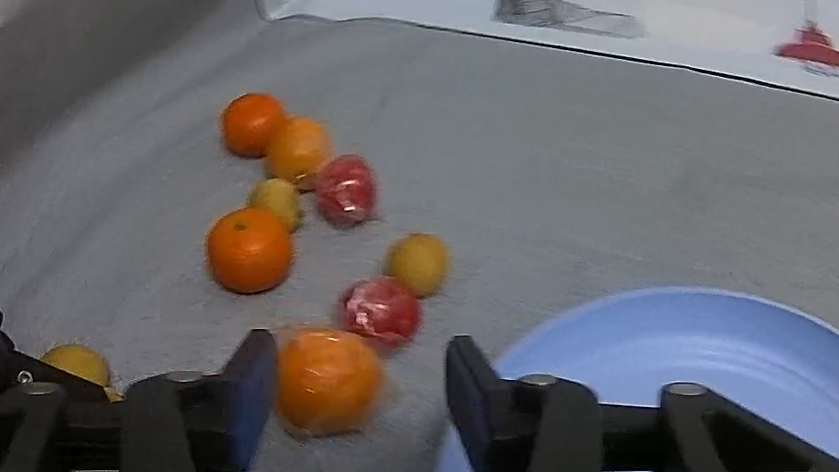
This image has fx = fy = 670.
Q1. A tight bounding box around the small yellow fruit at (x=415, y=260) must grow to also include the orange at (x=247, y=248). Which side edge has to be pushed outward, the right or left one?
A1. Left.

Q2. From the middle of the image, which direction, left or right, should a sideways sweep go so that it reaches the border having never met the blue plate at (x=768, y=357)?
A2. Left.

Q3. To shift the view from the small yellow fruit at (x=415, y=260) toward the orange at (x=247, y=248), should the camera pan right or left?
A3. Left.

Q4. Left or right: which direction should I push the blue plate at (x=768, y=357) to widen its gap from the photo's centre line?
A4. Right.

